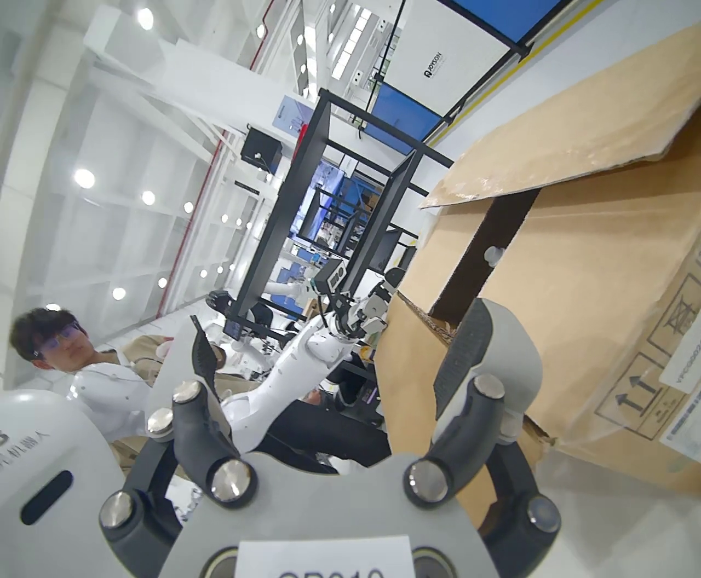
Point x=493, y=394 appears at a camera distance of 6.8 cm.
The front-to-back separation from point x=414, y=461 back to point x=99, y=94 is 345.7 cm.
The z-distance from the camera to point x=593, y=344 is 11.9 cm.
Relative to the camera, point x=150, y=564 sits at a depth of 5.5 cm.
Point x=166, y=399 is at a depth of 8.0 cm.
